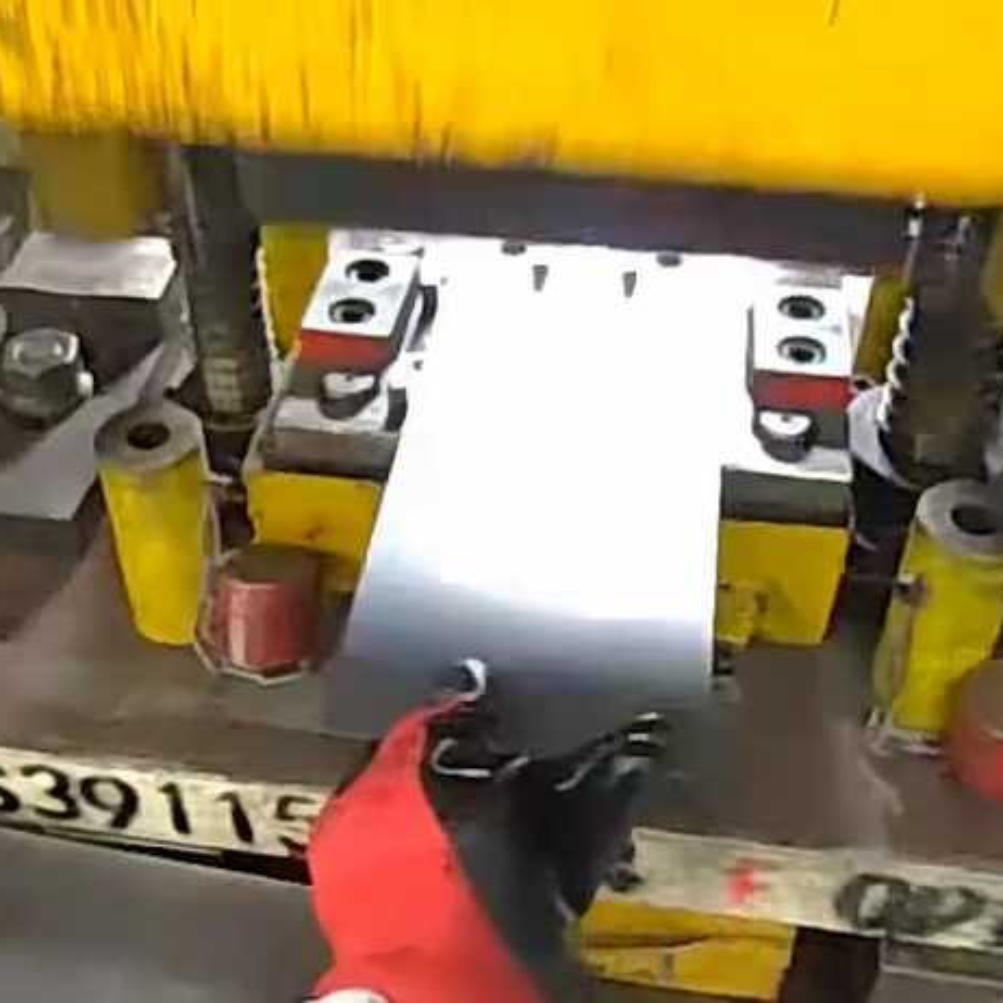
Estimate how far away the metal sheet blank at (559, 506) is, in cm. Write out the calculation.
Edges: (528, 266), (528, 745)
Physical size ≈ 17.9 cm
Apparent size = 745 − 266 = 479 px
Focal length ≈ 1420 px
Depth = focal length × physical size ÷ apparent size = 1420 × 17.9 ÷ 479 = 53.1 cm
